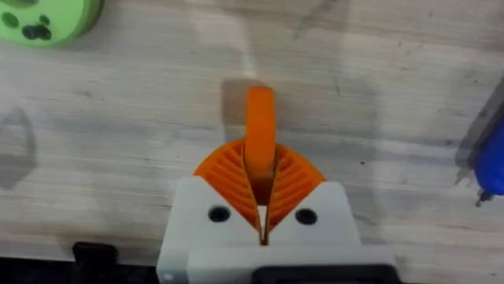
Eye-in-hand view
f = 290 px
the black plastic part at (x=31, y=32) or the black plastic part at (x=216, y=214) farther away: the black plastic part at (x=31, y=32)
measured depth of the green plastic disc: 18 cm
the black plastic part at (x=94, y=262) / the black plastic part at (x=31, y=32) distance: 26 cm
